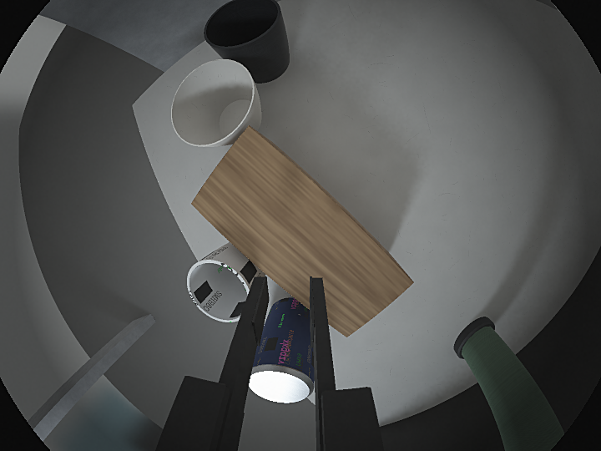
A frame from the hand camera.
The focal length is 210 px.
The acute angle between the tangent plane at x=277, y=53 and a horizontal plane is 88 degrees.
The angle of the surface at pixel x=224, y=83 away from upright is 12 degrees.
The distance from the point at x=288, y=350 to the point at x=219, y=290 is 9.6cm.
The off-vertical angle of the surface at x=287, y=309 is 0 degrees.
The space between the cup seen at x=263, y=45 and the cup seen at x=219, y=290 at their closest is 17.7cm.
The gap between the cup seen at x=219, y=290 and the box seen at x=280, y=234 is 0.7cm.
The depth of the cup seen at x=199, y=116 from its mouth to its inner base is 7.5cm.
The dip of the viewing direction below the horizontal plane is 76 degrees.
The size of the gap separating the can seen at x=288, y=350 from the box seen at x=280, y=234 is 3.4cm.
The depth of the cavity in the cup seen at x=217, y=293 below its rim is 8.9cm.
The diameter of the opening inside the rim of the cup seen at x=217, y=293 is 5.8cm.
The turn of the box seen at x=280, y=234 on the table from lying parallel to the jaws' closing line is 43 degrees.
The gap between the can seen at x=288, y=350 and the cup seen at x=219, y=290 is 3.9cm.
